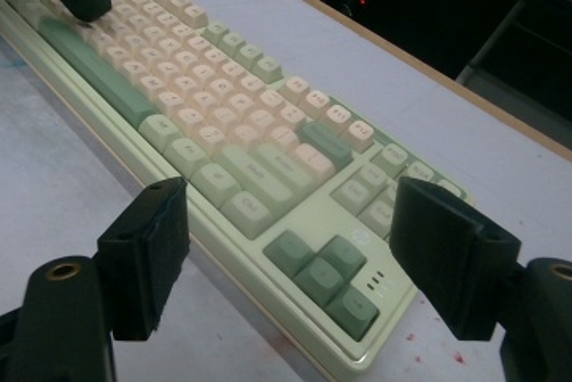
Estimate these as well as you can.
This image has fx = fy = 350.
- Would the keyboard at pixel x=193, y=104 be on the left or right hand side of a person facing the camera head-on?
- Right.
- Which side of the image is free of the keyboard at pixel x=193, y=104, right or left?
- Right.
